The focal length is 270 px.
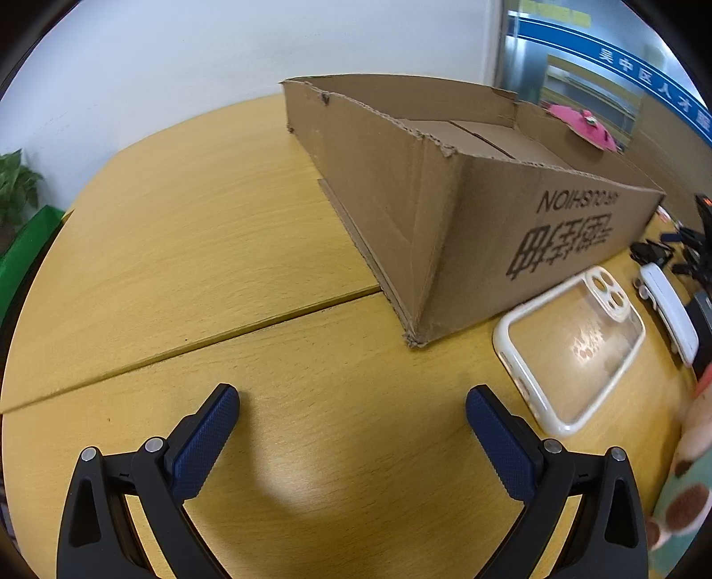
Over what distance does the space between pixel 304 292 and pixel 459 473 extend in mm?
113

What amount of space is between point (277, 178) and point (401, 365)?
0.196m

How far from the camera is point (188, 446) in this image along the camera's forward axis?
0.210ft

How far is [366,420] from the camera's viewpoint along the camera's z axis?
0.340 feet

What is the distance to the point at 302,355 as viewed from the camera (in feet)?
0.396

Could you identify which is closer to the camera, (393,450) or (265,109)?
(393,450)

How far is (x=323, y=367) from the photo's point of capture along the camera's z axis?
11.7cm

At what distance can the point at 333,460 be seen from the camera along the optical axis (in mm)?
94

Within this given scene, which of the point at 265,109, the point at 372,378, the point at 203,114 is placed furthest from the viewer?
the point at 203,114

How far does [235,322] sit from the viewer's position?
13.0cm

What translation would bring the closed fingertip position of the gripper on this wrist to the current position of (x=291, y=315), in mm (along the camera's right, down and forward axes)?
(-30, -31, 4)

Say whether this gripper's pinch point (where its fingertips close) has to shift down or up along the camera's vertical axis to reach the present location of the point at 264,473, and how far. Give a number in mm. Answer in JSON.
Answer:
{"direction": "down", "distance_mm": 31}

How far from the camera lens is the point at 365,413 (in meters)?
0.105

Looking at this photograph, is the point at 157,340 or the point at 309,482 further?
the point at 157,340

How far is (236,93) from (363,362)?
0.821m

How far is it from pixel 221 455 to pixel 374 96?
0.411m

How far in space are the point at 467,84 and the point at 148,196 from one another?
1.605 feet

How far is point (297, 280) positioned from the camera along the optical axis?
0.482 ft

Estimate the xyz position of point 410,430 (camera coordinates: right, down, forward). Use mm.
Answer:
(24, 50, 101)

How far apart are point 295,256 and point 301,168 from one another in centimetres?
12.7

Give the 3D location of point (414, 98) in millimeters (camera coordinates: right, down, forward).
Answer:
(92, -306, 307)

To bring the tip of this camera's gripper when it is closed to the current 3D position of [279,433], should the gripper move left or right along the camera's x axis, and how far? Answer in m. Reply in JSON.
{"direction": "left", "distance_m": 0.029}

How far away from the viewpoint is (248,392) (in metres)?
0.110

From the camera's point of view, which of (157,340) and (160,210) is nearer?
(157,340)

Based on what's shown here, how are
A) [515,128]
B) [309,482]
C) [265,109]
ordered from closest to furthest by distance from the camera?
1. [309,482]
2. [515,128]
3. [265,109]

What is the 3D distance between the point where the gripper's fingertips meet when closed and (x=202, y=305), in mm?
91

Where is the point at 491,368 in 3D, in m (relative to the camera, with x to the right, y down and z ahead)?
(0.066, 0.029, 0.116)
